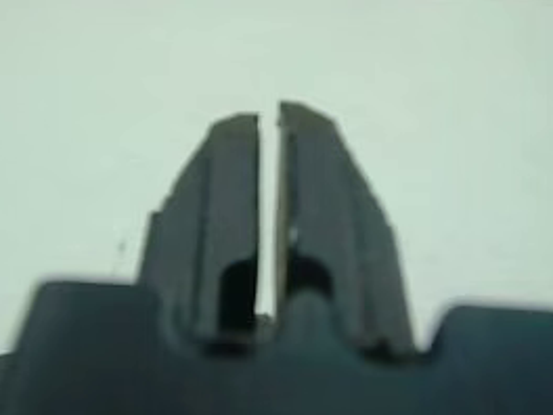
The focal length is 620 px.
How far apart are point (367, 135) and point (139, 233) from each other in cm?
15.2

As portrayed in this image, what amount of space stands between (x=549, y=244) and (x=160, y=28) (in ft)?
1.115

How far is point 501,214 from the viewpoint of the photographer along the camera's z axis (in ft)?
0.943

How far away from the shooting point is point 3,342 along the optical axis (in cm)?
19.7

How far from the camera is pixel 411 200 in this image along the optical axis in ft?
0.954

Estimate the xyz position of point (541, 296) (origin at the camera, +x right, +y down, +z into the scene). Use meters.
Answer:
(0.101, 0.034, 0.240)

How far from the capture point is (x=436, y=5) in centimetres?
61.6

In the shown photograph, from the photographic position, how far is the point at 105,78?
0.389 meters

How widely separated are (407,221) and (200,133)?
0.409ft

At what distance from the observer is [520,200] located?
0.981 feet

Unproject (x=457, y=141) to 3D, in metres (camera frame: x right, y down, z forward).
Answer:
(0.102, -0.037, 0.350)

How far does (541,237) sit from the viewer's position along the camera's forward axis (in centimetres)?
27.4

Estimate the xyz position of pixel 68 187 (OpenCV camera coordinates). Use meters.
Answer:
(-0.094, -0.009, 0.277)

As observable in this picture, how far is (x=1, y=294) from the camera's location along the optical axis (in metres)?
0.216

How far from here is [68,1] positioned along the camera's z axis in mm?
529
